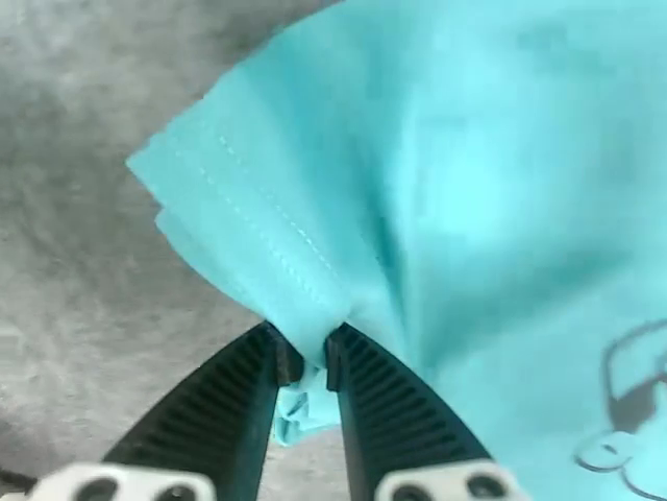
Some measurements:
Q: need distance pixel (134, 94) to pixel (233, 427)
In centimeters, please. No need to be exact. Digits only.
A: 10
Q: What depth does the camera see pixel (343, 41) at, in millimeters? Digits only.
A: 125
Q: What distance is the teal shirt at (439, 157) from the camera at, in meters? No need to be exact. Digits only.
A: 0.14
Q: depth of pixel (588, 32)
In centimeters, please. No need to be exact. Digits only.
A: 12
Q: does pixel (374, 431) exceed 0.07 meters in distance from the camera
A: Yes.
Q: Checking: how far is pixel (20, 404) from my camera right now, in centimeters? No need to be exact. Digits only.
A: 21
